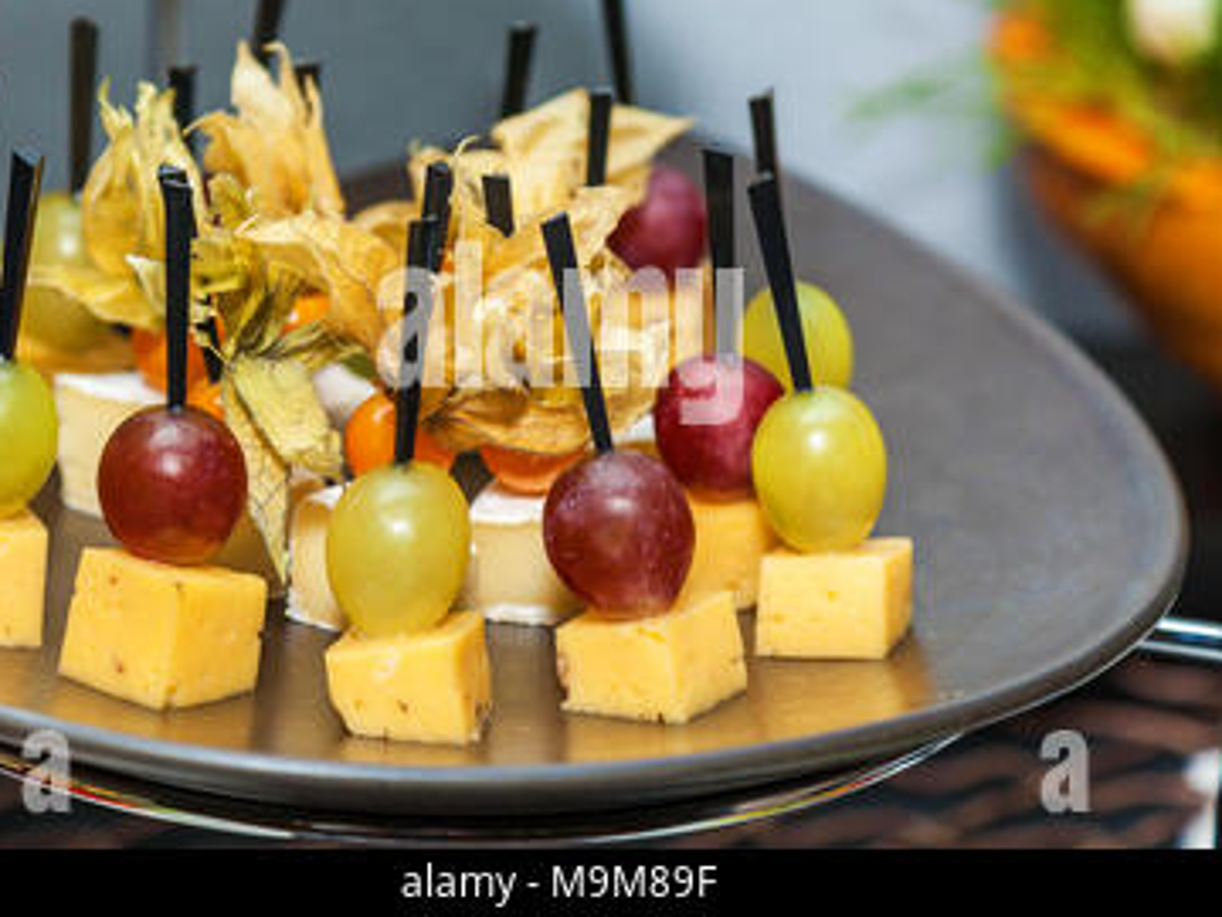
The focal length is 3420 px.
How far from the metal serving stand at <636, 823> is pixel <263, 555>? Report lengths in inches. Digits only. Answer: 3.7
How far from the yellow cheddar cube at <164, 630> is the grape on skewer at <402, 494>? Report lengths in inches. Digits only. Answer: 1.6
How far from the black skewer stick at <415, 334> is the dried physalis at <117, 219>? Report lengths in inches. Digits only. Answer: 2.8
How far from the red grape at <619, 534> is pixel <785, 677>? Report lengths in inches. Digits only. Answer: 1.5
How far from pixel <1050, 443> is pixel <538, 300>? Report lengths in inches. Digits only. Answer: 4.9
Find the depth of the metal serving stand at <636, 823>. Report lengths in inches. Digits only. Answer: 19.3
